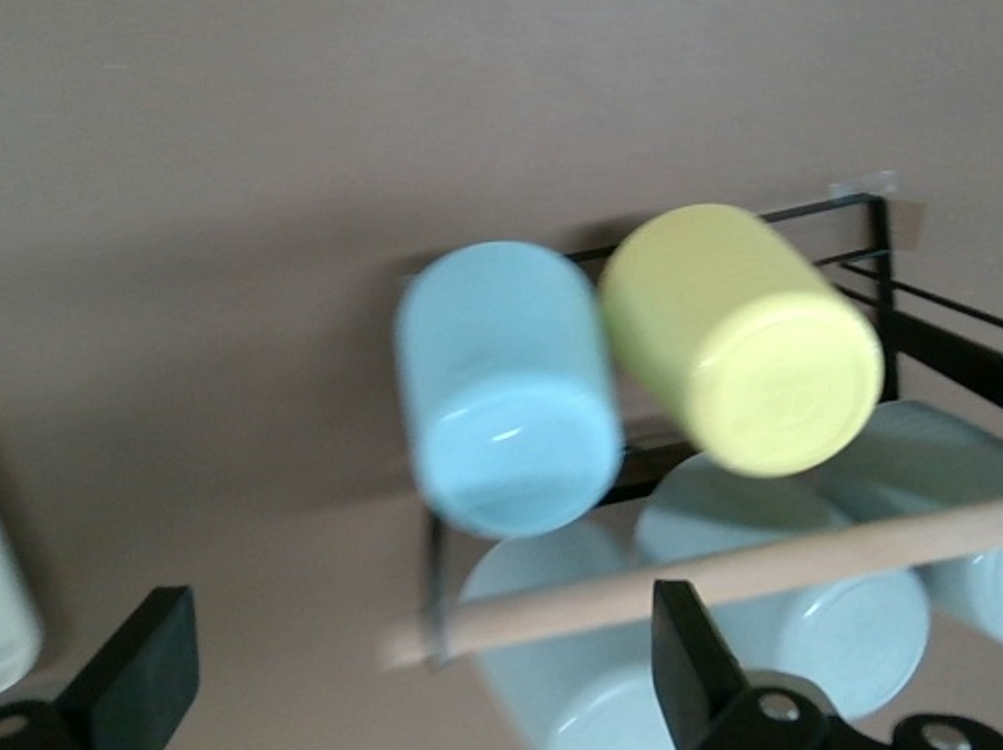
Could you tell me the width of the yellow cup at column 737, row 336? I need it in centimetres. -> Looks like 6.0 cm.
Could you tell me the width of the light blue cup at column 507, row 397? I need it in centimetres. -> Looks like 6.5 cm.
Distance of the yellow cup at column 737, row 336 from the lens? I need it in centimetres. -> Looks like 20.8 cm.
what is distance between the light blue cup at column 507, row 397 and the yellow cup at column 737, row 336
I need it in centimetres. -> Best guess: 6.5 cm.
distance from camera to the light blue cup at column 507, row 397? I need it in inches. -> The depth is 8.5 in.
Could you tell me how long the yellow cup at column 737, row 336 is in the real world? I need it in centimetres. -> I'd put the yellow cup at column 737, row 336 at 10.0 cm.
